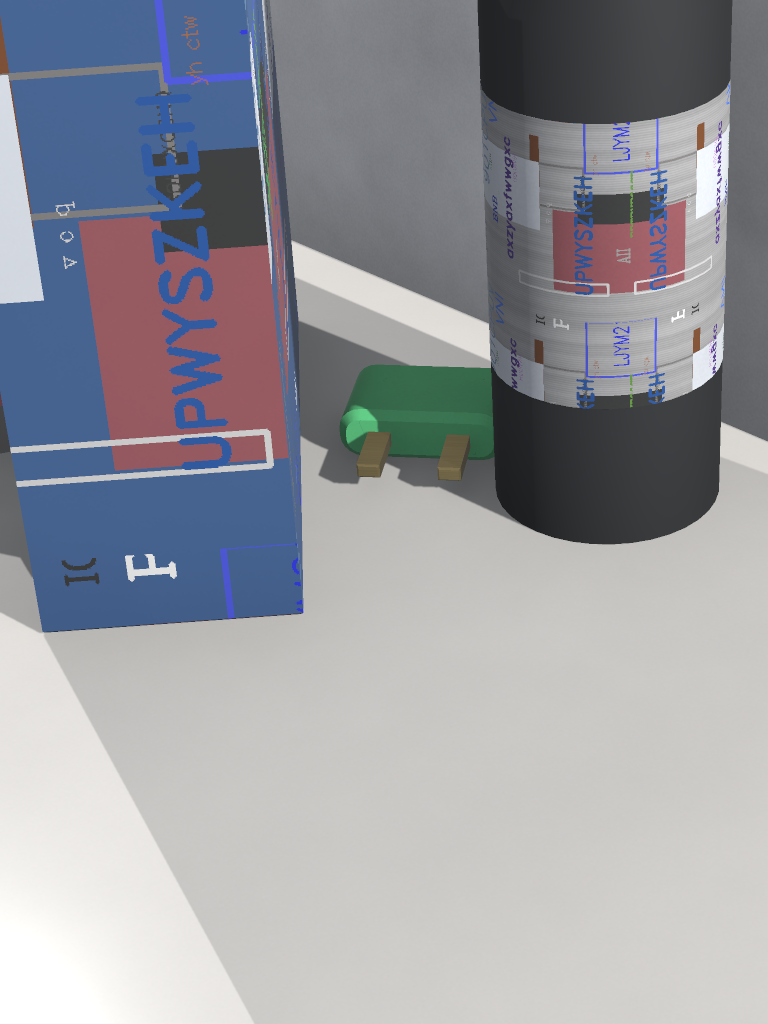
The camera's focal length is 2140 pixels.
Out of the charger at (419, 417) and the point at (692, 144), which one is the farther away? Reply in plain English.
In terms of distance to the camera, between the charger at (419, 417) and the point at (692, 144) the larger belongs to the charger at (419, 417).
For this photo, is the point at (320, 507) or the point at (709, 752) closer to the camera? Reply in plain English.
Checking the point at (320, 507) against the point at (709, 752), the one with less depth is the point at (709, 752).
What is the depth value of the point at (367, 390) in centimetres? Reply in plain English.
Seen from the camera, the point at (367, 390) lies at a depth of 59.8 cm.
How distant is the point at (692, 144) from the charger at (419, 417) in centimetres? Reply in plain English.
The charger at (419, 417) and the point at (692, 144) sit about 12.2 cm from each other.
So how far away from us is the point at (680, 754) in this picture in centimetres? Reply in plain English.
The picture puts the point at (680, 754) at a depth of 47.7 cm.
